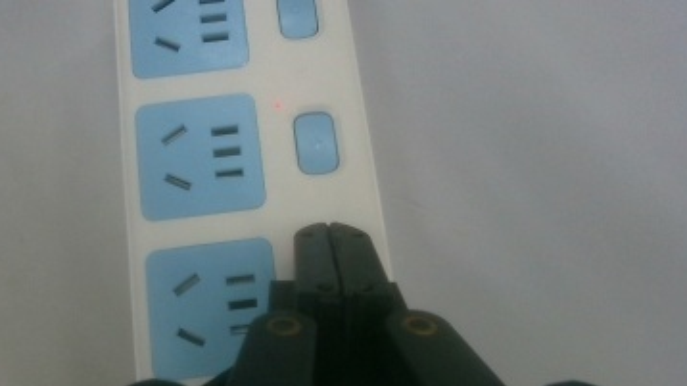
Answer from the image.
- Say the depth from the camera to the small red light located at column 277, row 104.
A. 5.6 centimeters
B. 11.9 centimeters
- B. 11.9 centimeters
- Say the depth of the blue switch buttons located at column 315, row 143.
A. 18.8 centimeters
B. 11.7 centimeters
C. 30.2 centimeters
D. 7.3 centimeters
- B. 11.7 centimeters
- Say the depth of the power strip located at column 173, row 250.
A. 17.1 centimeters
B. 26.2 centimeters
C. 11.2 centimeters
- C. 11.2 centimeters
